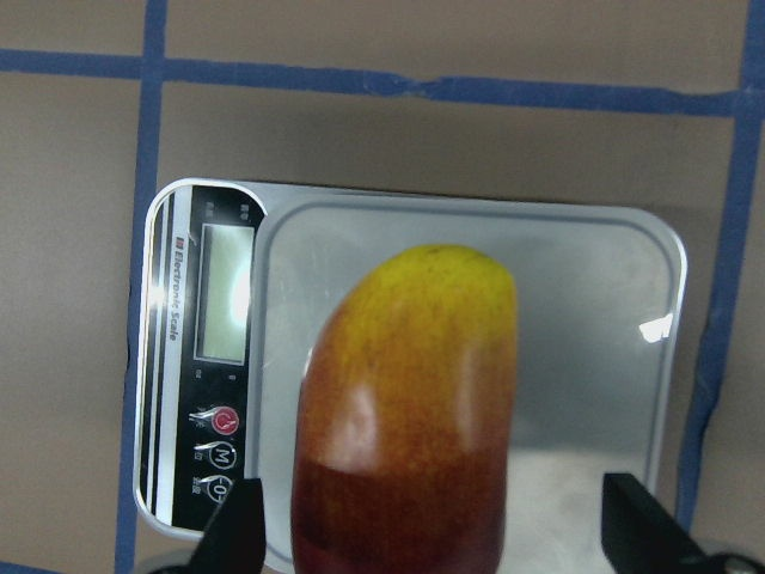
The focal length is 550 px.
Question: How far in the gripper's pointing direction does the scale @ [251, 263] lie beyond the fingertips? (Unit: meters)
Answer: 0.065

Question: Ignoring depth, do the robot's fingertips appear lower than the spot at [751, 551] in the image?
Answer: no

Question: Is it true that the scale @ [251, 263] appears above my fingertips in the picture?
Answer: yes

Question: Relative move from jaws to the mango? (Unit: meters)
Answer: 0.006 left, 0.030 up and 0.006 back

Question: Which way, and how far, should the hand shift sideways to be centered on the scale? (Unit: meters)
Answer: 0.065 left

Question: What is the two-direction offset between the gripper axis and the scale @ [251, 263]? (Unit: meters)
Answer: 0.065 left and 0.061 up

